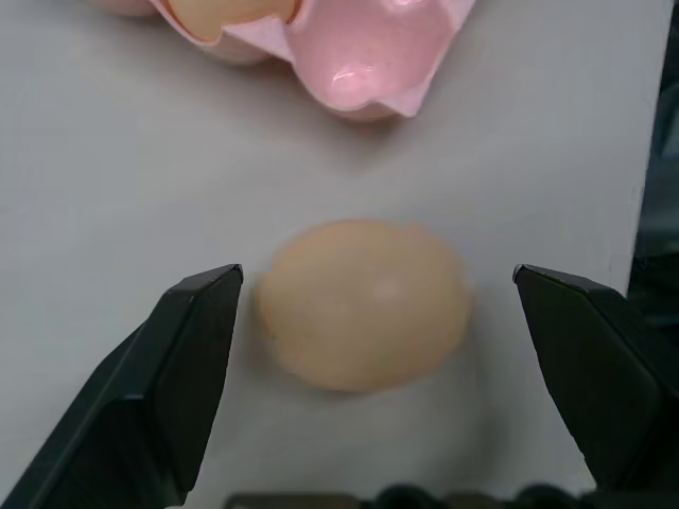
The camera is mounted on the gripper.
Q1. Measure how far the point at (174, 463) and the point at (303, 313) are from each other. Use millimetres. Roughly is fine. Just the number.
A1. 40

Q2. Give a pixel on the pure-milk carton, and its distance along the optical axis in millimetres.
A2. Not in frame

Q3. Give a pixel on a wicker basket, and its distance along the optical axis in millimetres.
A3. Not visible

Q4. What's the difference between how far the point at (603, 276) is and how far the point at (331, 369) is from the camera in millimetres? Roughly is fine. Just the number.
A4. 34

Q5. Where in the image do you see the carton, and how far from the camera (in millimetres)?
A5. (370, 65), 140mm

